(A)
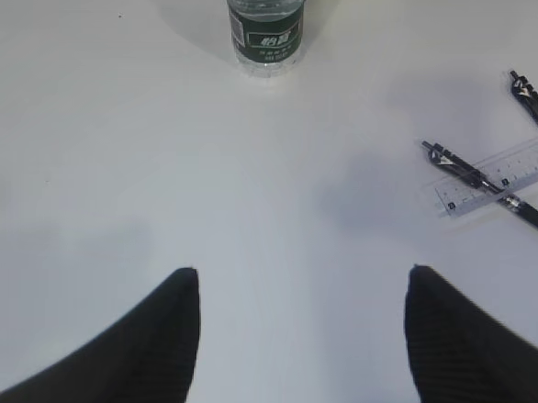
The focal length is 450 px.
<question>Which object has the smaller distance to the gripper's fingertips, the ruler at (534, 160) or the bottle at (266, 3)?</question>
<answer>the bottle</answer>
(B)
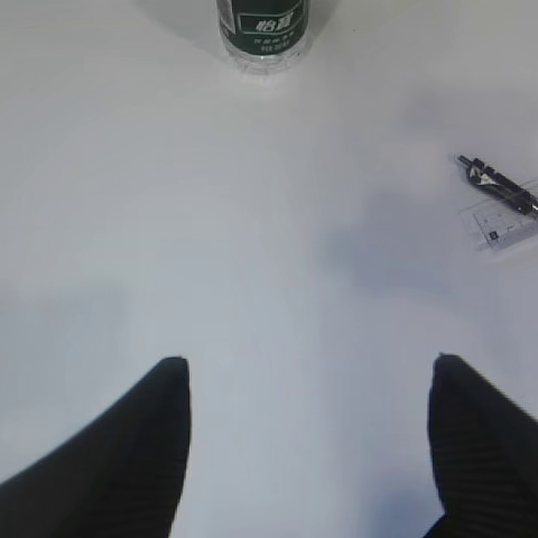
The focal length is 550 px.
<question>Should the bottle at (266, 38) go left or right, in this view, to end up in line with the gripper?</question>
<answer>right</answer>
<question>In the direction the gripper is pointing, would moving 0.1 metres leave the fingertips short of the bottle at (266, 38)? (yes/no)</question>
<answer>yes</answer>
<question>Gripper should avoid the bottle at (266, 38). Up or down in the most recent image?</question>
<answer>down</answer>
